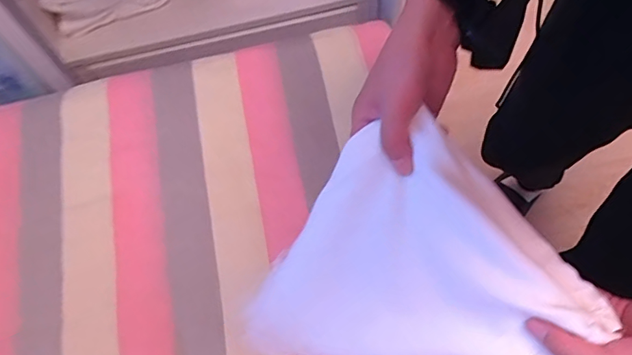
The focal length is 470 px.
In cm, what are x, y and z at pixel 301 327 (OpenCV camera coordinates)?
(-1.5, 16.2, 50.5)

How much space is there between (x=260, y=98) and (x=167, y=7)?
419 mm

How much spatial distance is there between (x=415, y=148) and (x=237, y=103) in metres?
0.554

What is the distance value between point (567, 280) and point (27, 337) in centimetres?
72.8

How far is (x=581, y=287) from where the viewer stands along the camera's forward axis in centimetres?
33.6

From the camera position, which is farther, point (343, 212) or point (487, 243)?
point (343, 212)

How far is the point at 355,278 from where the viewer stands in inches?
17.21

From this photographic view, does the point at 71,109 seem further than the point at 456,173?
Yes

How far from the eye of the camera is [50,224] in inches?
29.58

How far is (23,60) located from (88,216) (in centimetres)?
40.0

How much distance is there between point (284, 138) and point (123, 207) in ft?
0.955

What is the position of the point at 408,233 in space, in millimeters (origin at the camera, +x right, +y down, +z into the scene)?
(80, 49, 402)

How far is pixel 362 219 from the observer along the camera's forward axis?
0.415m

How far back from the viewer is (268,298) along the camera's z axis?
1.755 feet

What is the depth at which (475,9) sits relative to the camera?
0.398 m

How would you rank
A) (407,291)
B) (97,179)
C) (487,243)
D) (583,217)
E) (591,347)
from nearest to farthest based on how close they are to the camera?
1. (591,347)
2. (487,243)
3. (407,291)
4. (97,179)
5. (583,217)

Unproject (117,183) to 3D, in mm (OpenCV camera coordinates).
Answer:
(-323, 12, 796)

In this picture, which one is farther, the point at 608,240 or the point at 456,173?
the point at 608,240

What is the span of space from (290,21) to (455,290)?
84.9 cm

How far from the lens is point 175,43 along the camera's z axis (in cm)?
107.8

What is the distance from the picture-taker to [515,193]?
111.1cm

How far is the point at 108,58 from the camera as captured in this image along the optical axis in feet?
3.558

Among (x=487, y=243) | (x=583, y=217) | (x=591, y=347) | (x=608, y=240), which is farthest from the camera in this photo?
(x=583, y=217)
